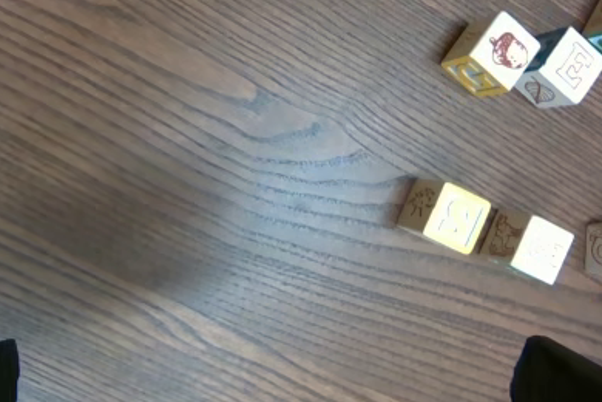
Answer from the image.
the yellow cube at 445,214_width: 1.6 inches
